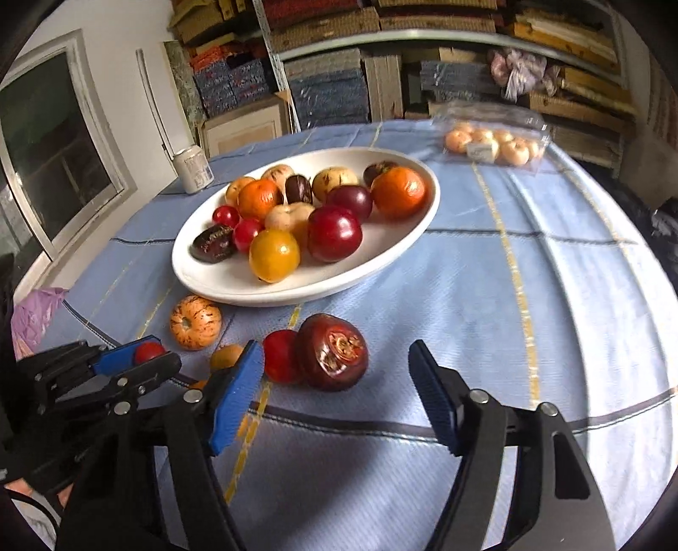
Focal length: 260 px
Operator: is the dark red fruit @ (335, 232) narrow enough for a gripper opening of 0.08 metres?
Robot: yep
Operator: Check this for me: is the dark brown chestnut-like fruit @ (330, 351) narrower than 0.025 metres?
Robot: nope
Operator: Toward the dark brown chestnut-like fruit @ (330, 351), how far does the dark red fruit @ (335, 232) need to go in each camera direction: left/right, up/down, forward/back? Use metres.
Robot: left: 0.002 metres, then down: 0.065 metres, then back: 0.052 metres
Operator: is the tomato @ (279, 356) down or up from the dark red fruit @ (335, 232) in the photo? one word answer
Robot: down
